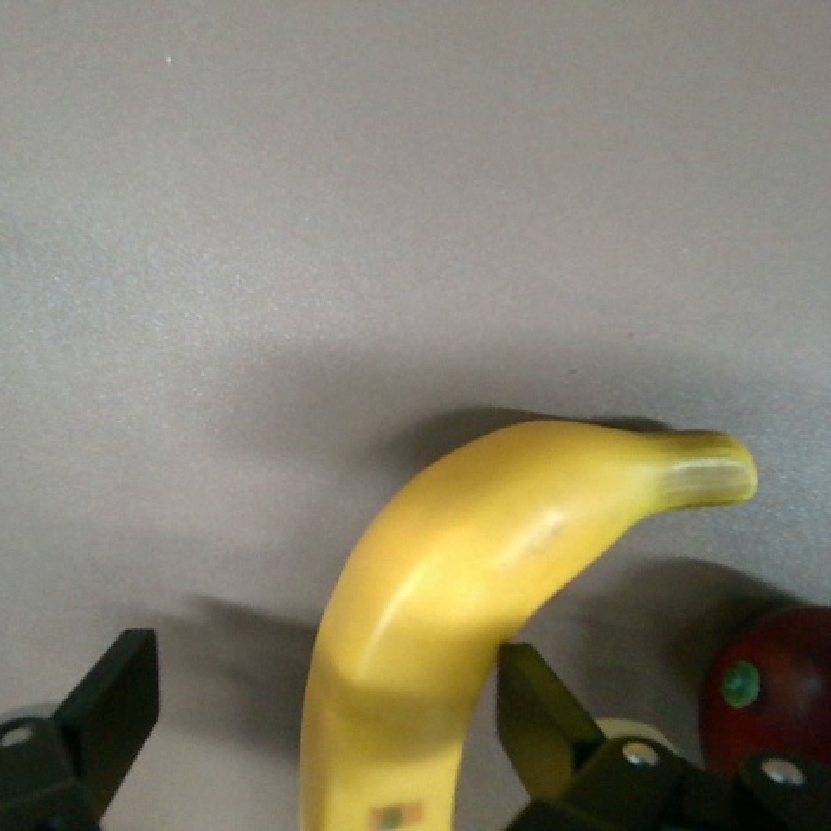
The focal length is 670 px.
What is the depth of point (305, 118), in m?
0.164
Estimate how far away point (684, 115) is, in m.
0.160
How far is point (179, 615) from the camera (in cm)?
17.5
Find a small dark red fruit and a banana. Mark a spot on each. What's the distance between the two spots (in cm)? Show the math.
Small dark red fruit: at (818, 682), depth ~ 12.9 cm
Banana: at (478, 541), depth ~ 13.8 cm
Difference in the image plane ~ 6.9 cm
Depth difference = 13.8 - 12.9 = 0.9 cm
Straight-line distance = sqrt(difference in the image plane**2 + depth difference**2) = sqrt(6.9**2 + 0.9**2) = 7.0 cm
